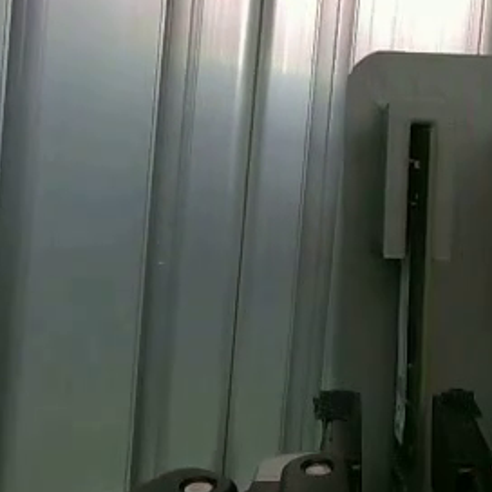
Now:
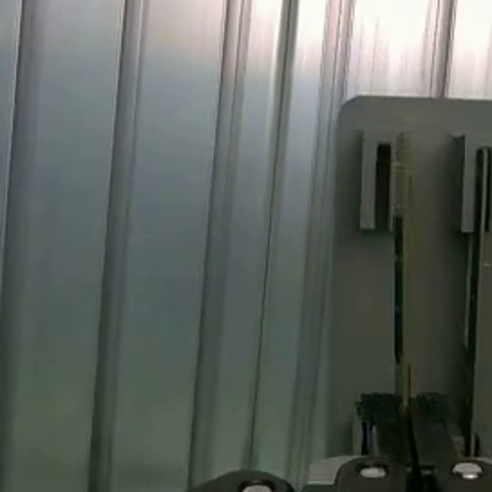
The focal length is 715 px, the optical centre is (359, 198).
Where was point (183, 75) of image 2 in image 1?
[109, 23]
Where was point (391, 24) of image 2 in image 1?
out of view
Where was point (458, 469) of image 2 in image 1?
on the gripper
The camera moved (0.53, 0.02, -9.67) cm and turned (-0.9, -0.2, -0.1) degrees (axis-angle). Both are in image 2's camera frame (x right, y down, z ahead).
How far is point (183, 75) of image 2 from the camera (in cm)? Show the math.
In image 1: (109, 23)
Lens distortion: small
Corrected for the turn = (109, 23) rotated by (0.9, 0.2, 0.1) degrees = (111, 11)
Disparity in x = 111 - 183 = -72 px
Pixels from centre = 111 - 359 = -248 px
Depth = (focal length × move right - pixels from centre × move ahead) / disparity = (715 × 0.53 - (-248) × (-9.67)) / (-72) = (378.95 - 2398.16) / (-72) = -2019.21 / (-72) = 28.0 cm
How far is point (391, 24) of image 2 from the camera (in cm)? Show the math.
In image 1: out of view, so can't triangulate
Depth ≈ 28.2 cm
